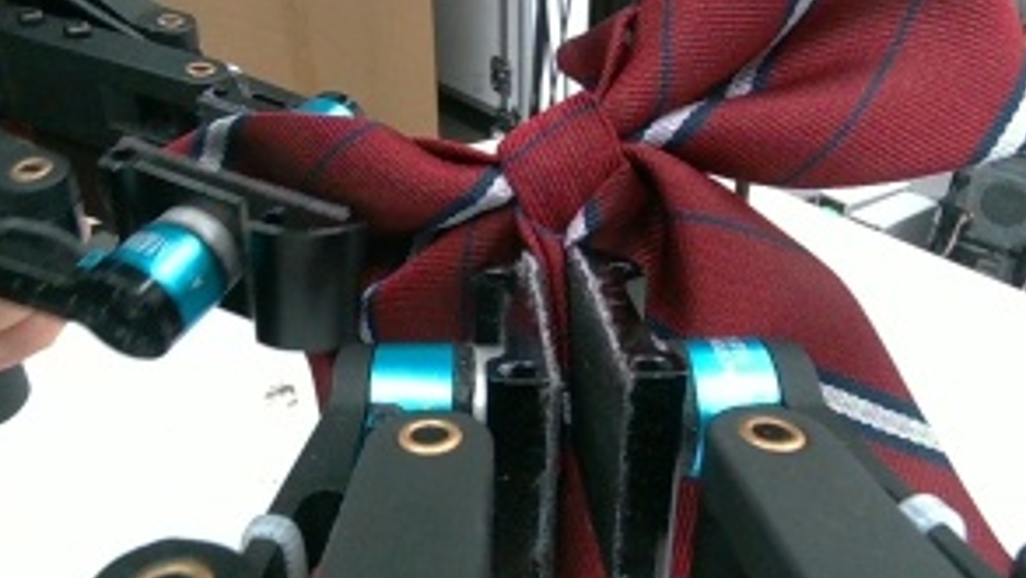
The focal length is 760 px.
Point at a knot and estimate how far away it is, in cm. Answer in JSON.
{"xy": [562, 155], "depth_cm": 10.4}
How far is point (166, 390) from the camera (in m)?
0.366
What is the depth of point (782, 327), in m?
0.111
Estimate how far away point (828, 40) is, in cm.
9.6
